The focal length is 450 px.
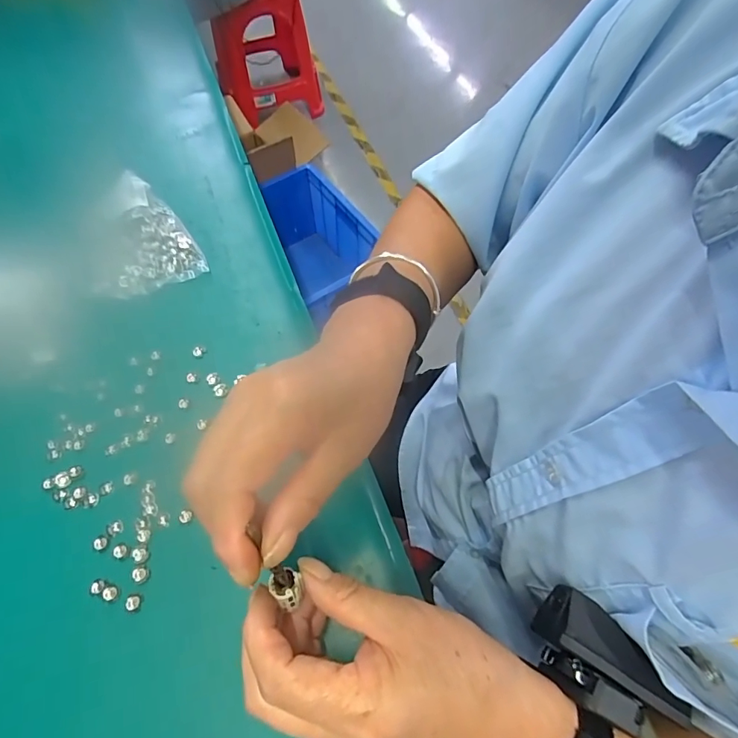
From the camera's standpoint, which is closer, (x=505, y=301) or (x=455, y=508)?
(x=505, y=301)

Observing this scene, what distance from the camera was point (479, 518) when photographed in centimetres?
38.7

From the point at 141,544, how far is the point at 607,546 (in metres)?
0.27

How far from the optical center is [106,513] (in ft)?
0.97

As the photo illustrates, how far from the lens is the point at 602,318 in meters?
0.22

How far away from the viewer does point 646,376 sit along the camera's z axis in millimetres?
194

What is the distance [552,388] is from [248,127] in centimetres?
147.8

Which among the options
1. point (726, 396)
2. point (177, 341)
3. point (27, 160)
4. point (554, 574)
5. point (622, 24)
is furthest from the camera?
point (27, 160)

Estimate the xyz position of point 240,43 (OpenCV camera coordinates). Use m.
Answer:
(-0.465, -1.177, 1.642)

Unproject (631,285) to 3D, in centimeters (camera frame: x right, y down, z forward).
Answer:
(11.7, -3.7, 20.3)

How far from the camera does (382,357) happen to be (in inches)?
8.89

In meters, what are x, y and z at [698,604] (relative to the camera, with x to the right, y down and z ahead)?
(0.138, 0.098, 0.190)

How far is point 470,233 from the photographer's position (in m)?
0.32

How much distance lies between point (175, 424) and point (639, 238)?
30.2 centimetres

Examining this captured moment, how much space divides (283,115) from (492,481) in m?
1.41

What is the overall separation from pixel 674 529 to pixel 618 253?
0.12m

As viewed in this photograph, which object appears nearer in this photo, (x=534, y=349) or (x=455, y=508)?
(x=534, y=349)

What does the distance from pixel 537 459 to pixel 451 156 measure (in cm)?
20.6

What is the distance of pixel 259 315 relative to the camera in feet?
1.20

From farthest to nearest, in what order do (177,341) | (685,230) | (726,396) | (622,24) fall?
1. (177,341)
2. (622,24)
3. (685,230)
4. (726,396)

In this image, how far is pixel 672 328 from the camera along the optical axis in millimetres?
185

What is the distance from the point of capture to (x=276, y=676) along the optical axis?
180 millimetres

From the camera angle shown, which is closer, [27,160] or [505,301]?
[505,301]
